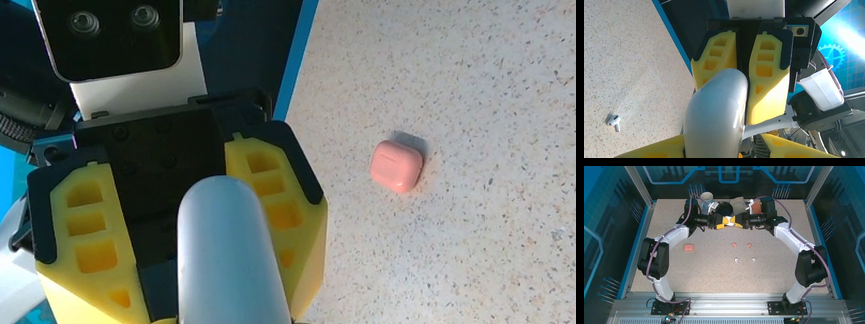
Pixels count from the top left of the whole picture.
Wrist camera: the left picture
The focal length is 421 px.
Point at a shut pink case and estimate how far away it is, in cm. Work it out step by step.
Position in the image: (396, 166)
Edge pixels: (387, 188), (404, 145)
Apparent span = sqrt((404 - 387)^2 + (188 - 145)^2) = 46 px
Actual span: about 4.4 cm
Distance = focal length * actual span / apparent span = 421 * 4.4 / 46 = 40.3 cm
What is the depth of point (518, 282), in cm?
29.4
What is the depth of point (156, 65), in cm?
14.1
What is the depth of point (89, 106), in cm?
15.9
